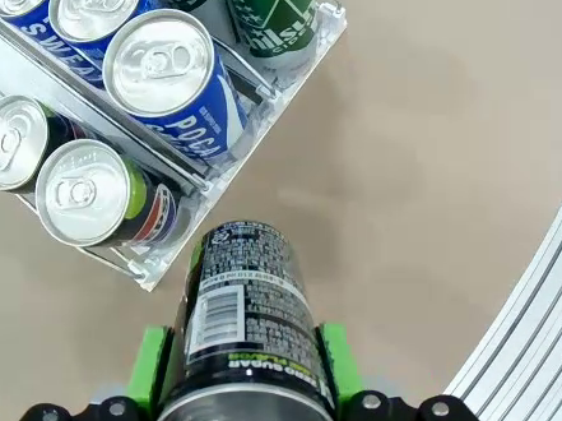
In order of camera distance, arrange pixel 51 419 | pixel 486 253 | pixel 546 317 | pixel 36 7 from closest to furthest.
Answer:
1. pixel 51 419
2. pixel 36 7
3. pixel 486 253
4. pixel 546 317

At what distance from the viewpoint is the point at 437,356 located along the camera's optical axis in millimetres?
313

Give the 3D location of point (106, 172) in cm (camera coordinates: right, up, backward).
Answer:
(-8.2, 1.8, -20.6)

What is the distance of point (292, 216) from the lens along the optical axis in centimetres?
32.6

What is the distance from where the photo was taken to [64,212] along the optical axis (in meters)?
0.21

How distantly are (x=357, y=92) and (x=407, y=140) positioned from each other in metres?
0.05

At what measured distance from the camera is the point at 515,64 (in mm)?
325

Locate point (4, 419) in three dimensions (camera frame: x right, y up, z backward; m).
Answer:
(-0.242, -0.188, -0.327)

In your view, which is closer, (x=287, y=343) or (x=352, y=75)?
(x=287, y=343)

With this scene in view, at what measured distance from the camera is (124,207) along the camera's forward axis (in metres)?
0.20

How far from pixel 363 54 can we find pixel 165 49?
186 mm

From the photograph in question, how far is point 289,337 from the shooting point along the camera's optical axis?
12.0 centimetres

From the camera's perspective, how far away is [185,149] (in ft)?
0.88

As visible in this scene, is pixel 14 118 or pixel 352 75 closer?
pixel 14 118

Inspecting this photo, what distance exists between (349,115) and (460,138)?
0.09 meters

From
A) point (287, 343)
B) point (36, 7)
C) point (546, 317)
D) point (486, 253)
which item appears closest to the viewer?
point (287, 343)

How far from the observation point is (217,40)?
0.31m

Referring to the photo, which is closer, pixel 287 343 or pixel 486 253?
pixel 287 343

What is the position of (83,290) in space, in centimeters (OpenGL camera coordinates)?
(-15.3, -6.3, -33.1)

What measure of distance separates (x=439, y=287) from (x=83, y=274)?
26.8cm

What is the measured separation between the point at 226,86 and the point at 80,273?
203mm

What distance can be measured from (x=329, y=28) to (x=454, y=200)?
0.15 meters

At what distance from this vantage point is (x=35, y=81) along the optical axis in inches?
13.37
